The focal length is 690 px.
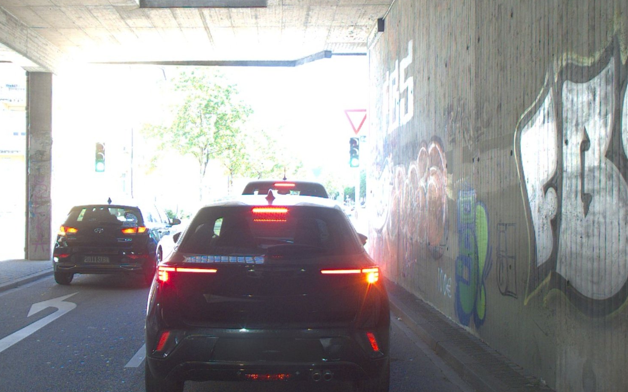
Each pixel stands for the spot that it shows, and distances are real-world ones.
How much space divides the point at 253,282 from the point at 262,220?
0.64 metres

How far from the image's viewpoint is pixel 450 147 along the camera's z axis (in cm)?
871

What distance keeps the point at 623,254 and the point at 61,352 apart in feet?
17.0

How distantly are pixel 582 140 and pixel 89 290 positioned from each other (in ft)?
28.0

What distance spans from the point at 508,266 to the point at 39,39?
11.4m

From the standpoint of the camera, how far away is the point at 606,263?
4.61 m

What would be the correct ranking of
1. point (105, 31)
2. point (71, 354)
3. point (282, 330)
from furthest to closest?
point (105, 31) > point (71, 354) > point (282, 330)

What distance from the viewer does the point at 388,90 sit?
1330cm

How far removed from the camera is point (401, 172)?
39.1 ft

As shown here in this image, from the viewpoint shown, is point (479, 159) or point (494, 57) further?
point (479, 159)

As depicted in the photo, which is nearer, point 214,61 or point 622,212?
point 622,212

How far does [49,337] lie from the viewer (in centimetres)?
743

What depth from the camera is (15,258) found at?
16.5 m

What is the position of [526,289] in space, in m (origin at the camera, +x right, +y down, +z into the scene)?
(1.87, 0.79, 6.08)

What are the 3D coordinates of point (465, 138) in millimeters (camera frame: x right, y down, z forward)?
(1753, -640, 8016)

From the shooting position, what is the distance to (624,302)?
4378 millimetres

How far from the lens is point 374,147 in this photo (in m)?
15.1

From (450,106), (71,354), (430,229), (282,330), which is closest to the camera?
(282,330)

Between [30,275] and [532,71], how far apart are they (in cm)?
984

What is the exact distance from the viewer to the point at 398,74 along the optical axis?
40.0 feet

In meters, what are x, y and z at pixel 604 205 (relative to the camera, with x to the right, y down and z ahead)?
(1.96, 0.06, 4.67)

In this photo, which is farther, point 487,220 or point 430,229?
point 430,229

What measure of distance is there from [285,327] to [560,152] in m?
2.56
